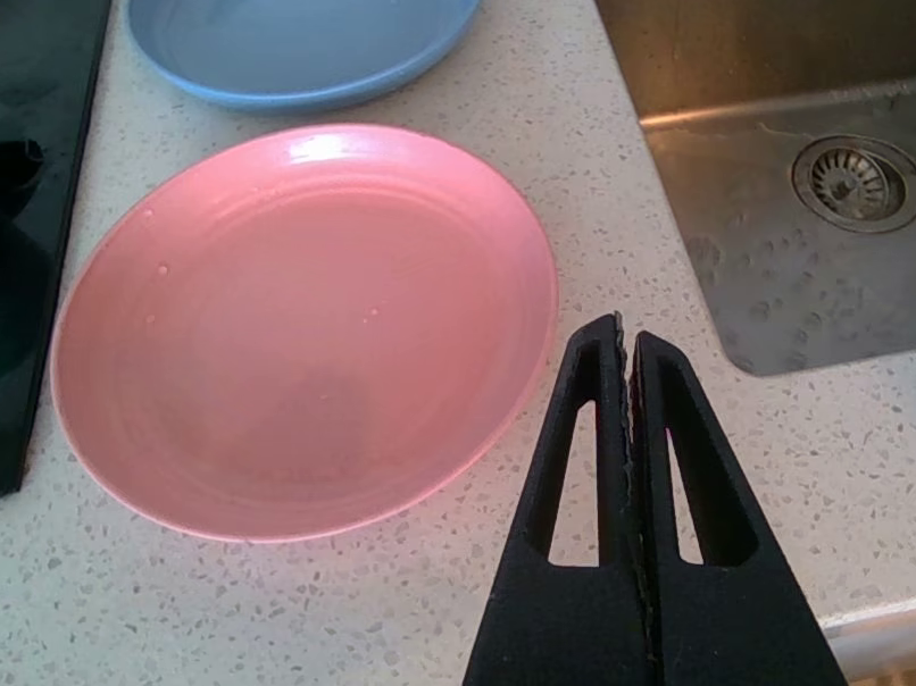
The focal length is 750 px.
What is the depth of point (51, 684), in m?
0.251
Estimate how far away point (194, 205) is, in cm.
33.4
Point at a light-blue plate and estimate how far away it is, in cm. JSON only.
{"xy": [275, 34], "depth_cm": 42.3}
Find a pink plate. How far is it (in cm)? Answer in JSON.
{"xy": [305, 329], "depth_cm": 31.5}
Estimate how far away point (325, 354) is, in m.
0.310
